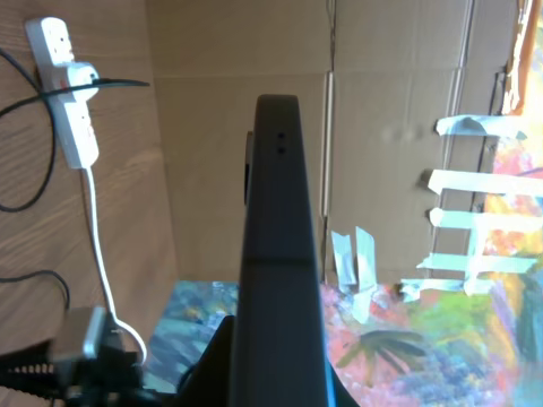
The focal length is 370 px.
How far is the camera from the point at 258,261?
70mm

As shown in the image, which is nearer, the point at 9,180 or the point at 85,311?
the point at 85,311

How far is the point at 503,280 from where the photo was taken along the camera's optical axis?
3.618ft

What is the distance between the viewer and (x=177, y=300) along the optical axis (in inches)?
45.62

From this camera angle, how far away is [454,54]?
875mm

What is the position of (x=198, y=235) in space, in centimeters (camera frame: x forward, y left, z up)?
(107.3, 21.6, -9.5)

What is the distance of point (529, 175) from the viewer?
98.0cm

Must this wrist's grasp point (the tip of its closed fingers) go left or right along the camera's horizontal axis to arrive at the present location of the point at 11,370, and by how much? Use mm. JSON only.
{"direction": "left", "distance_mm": 200}

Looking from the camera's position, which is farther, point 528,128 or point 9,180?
point 528,128

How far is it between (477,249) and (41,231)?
3.519 feet

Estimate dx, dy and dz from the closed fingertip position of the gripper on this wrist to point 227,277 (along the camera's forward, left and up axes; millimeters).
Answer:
(1030, 129, -194)

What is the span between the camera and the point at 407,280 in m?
1.11

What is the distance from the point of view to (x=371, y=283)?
1.12 m

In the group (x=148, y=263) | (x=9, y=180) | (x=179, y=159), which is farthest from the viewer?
(x=179, y=159)

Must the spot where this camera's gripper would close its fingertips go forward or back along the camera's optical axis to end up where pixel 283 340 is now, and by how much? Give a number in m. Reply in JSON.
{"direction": "back", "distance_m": 0.036}

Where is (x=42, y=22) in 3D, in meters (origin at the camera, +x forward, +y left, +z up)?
(0.448, 0.290, 0.230)

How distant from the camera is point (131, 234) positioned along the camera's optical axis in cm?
77.1

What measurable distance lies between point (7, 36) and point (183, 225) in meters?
0.70

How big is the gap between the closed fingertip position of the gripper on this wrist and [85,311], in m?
0.19

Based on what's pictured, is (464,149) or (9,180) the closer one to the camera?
(9,180)

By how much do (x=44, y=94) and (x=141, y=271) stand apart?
0.48 metres

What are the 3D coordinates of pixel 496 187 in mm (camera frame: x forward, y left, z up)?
(992, -590, 43)

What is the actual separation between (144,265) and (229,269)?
0.33 m

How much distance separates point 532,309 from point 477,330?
16.5 centimetres

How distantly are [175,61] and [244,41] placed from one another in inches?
6.97

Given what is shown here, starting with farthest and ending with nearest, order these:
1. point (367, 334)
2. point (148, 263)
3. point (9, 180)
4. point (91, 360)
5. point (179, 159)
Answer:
1. point (367, 334)
2. point (179, 159)
3. point (148, 263)
4. point (9, 180)
5. point (91, 360)

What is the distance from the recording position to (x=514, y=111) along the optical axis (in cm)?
91.9
